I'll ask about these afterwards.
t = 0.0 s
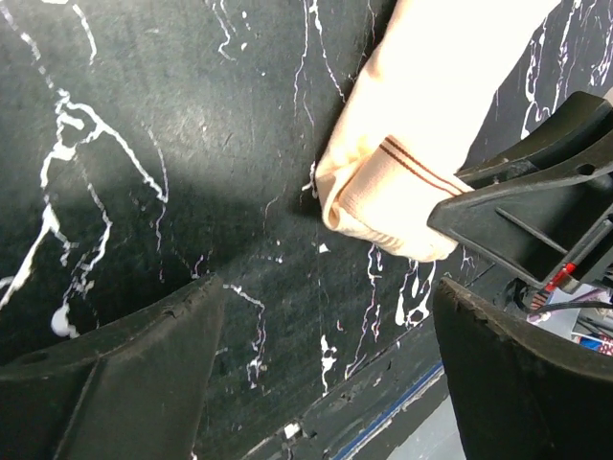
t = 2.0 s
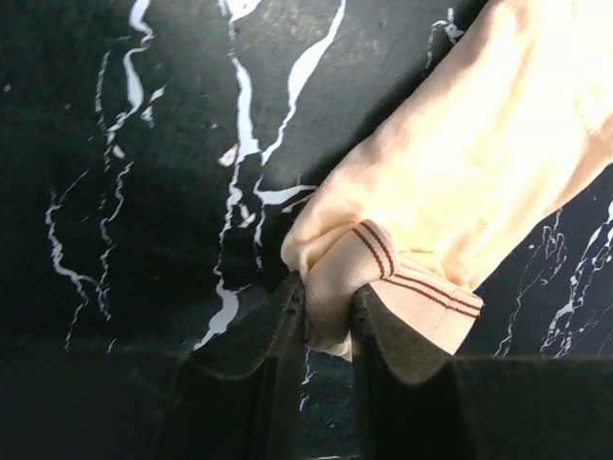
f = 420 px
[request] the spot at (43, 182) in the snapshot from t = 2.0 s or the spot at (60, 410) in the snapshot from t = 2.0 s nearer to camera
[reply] the spot at (60, 410) in the snapshot from t = 2.0 s
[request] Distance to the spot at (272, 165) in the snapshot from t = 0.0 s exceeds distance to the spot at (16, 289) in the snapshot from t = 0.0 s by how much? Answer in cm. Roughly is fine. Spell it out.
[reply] four centimetres
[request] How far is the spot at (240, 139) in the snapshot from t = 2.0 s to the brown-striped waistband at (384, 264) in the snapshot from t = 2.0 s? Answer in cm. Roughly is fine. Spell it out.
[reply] six centimetres
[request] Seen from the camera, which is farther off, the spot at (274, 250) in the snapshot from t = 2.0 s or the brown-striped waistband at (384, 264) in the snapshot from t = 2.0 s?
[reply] the spot at (274, 250) in the snapshot from t = 2.0 s
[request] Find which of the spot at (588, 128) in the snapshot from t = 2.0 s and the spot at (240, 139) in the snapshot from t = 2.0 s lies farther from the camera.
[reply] the spot at (588, 128) in the snapshot from t = 2.0 s
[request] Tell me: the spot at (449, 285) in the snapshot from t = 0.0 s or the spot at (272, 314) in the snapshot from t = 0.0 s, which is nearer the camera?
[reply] the spot at (449, 285) in the snapshot from t = 0.0 s
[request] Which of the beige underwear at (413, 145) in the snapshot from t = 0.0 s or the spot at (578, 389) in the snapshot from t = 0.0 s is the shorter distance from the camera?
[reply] the spot at (578, 389) in the snapshot from t = 0.0 s
